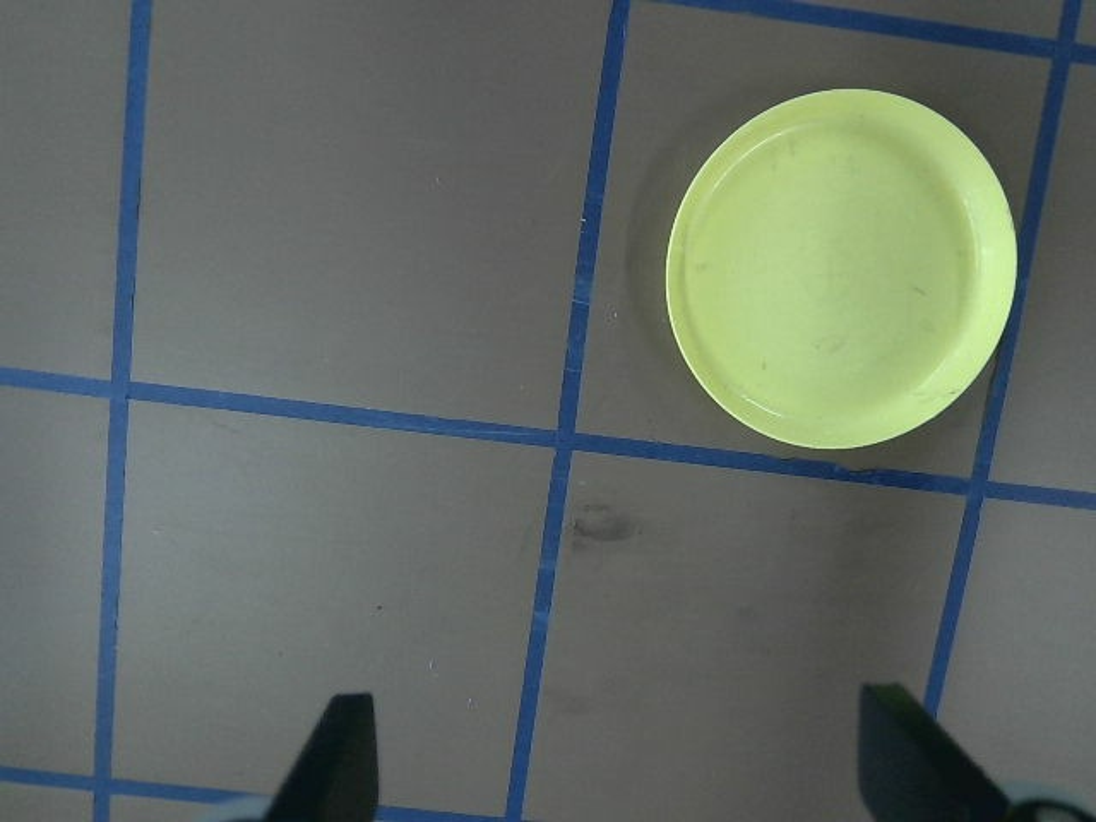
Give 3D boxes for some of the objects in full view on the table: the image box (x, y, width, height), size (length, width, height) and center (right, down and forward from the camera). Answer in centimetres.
1. yellow plate: [666, 89, 350, 360]; [18.3, 18.1, 1.6]; [15.7, -7.3, 42.7] cm

